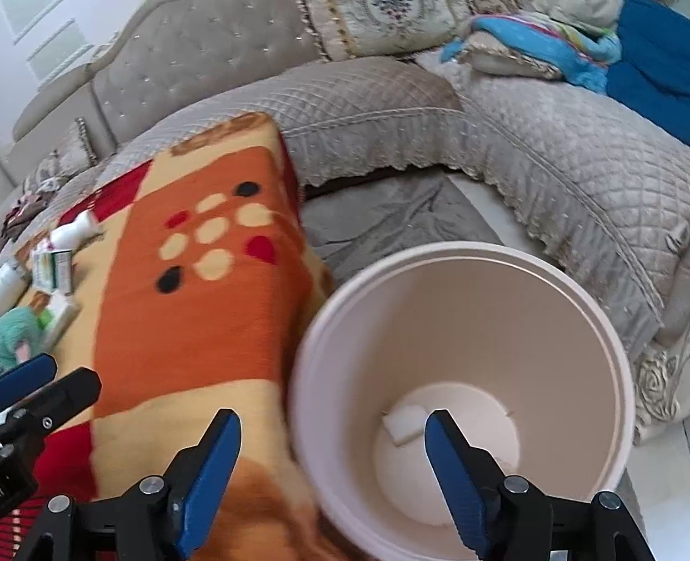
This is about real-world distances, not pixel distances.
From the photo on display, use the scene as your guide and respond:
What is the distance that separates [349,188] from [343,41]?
643 mm

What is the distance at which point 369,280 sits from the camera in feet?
0.95

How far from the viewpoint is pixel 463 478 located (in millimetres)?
76

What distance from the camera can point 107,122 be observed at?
4.347 ft

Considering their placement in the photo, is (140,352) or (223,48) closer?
(140,352)

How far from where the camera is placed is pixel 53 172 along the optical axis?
1.25 meters

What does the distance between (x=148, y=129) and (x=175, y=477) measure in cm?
179.9

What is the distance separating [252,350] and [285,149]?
0.41 metres

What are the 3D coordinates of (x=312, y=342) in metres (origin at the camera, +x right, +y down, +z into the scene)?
(-0.025, 0.047, 0.258)

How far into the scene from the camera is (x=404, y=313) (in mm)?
331

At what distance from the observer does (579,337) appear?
24.2 centimetres

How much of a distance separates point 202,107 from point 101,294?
118.3cm

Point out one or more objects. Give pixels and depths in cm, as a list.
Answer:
- grey rug (391, 218): 103.1 cm
- white scrap (405, 424): 41.7 cm
- pale round bin (464, 248): 28.9 cm

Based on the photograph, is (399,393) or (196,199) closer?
(196,199)

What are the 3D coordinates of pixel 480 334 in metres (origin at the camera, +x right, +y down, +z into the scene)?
(0.152, 0.057, 0.360)

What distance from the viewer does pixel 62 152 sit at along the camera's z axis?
4.110 ft

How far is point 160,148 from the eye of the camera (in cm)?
100.0

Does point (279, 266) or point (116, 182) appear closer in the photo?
point (279, 266)
